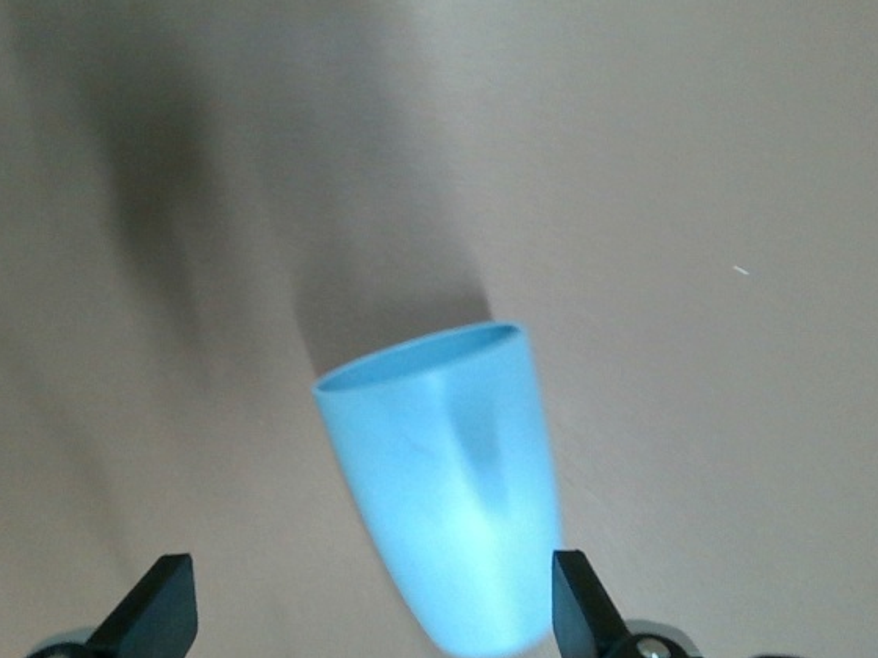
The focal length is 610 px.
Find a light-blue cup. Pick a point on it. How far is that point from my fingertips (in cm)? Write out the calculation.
Where the fingertips would meet: pixel (374, 561), depth ≈ 16.4 cm
Light-blue cup: pixel (433, 417), depth ≈ 19.9 cm
Forward = object depth − fingertip depth = 19.9 − 16.4 = 3.5 cm
Right of the fingertips ≈ 1.7 cm
Down from the fingertips ≈ -3.5 cm
Distance = √(forward² + right² + down²) = √(3.5² + 1.7² + (-3.5)²) = 5.2 cm
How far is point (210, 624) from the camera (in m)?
0.26
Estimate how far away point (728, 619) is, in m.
0.26
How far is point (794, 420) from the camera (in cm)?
25.2
